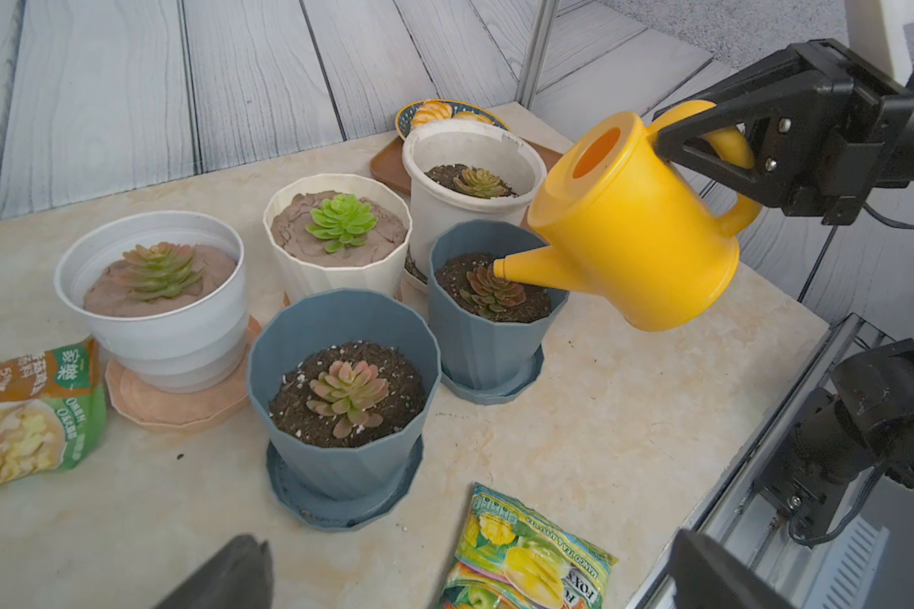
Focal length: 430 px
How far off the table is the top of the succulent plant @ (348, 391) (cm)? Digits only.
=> 9.4
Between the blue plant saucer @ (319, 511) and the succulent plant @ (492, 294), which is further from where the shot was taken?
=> succulent plant
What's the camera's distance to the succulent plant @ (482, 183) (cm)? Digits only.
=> 50.8
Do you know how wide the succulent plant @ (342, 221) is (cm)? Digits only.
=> 5.3
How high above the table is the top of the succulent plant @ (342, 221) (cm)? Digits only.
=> 13.5
